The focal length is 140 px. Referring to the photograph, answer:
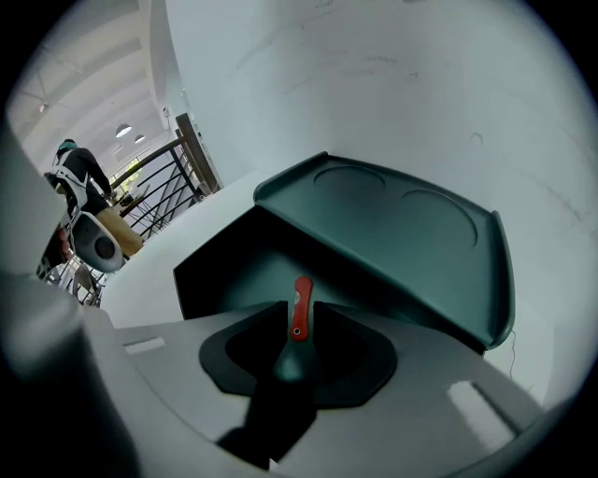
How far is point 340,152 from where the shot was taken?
18.3 centimetres

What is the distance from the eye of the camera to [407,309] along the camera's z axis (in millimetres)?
77

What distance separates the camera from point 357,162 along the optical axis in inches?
6.71

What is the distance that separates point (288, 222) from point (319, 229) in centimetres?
2.9

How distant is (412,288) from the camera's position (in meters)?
0.07

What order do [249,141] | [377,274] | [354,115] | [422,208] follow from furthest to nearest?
[249,141], [354,115], [422,208], [377,274]

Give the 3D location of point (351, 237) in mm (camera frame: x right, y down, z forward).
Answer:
(39, 2, 102)

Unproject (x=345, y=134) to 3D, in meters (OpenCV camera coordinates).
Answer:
(0.061, -0.135, 0.160)

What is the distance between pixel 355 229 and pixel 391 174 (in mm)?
101

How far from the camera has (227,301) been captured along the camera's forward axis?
0.15m

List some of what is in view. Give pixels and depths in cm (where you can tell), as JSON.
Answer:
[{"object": "open dark green box", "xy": [230, 272]}, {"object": "raised lid", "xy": [401, 233], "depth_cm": 9.5}]

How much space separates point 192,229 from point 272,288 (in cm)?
24.8

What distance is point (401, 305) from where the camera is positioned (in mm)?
81

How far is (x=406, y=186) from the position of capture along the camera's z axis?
12.6 centimetres

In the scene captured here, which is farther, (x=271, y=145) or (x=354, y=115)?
(x=271, y=145)

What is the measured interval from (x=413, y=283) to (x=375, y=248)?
3.4 cm

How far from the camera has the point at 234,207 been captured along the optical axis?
287mm
